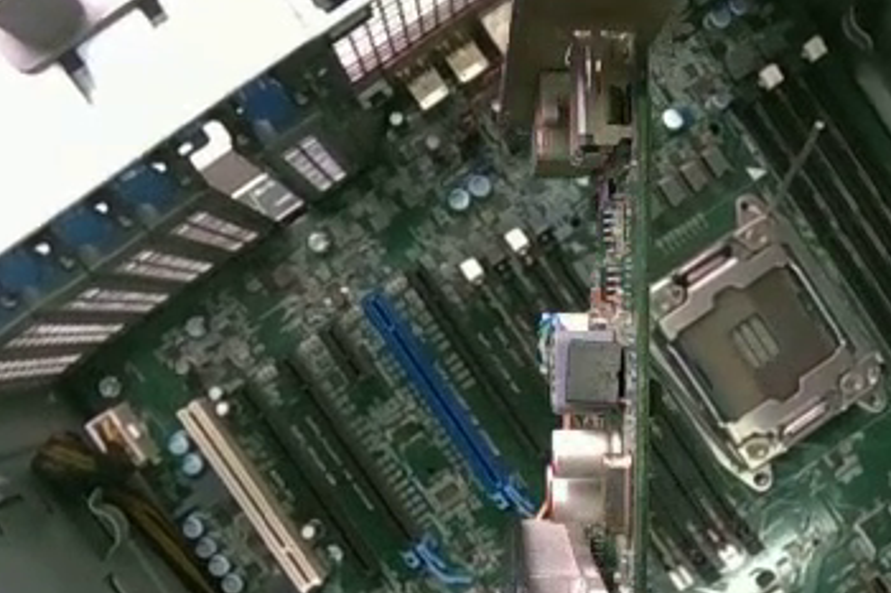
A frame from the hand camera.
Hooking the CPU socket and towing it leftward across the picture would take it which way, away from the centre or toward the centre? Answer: Toward the centre.
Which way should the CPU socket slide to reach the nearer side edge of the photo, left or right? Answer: Right.
